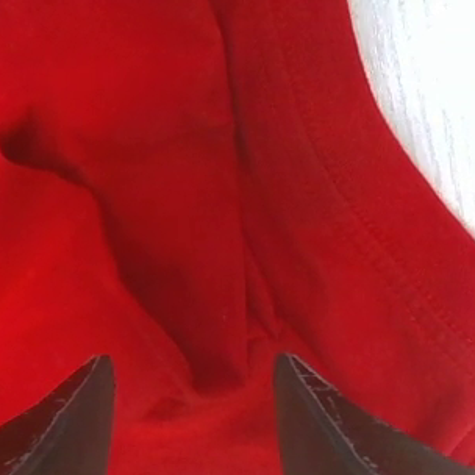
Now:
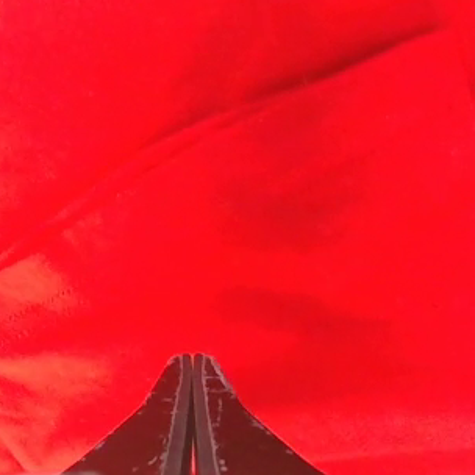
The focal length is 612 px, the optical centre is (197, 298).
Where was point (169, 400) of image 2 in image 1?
on the gripper
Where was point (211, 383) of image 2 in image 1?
on the gripper
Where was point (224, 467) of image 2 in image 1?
on the gripper
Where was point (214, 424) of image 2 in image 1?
on the gripper
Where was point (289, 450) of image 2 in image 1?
on the gripper
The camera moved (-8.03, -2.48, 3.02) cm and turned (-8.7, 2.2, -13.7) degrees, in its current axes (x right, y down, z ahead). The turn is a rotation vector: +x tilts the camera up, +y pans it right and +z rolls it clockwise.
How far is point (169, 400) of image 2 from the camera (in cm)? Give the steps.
In image 1: it moves with the camera, so can't triangulate
Depth by eye ≈ 11.1 cm
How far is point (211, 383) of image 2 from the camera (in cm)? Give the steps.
In image 1: it moves with the camera, so can't triangulate
Depth by eye ≈ 12.2 cm
